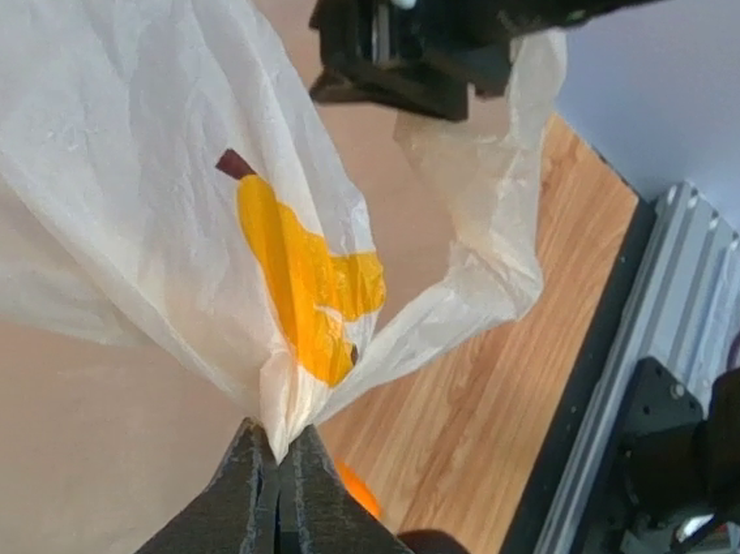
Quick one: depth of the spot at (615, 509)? That's 23.2 inches.
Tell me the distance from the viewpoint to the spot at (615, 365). I'd estimate 25.8 inches.
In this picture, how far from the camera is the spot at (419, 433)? It's about 20.7 inches away.
